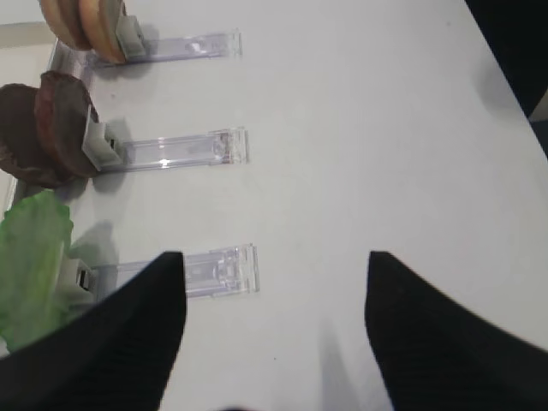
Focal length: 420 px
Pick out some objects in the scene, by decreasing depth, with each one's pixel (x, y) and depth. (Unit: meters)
- clear plastic rail: [221, 44], 0.482 m
- clear plastic rail: [229, 146], 0.405 m
- bread bun slice: [99, 18], 0.396 m
- bread bun slice: [62, 17], 0.388 m
- clear plastic rail: [234, 270], 0.340 m
- bread bun slice: [22, 156], 0.338 m
- bread bun slice: [62, 104], 0.332 m
- green lettuce leaf: [35, 235], 0.286 m

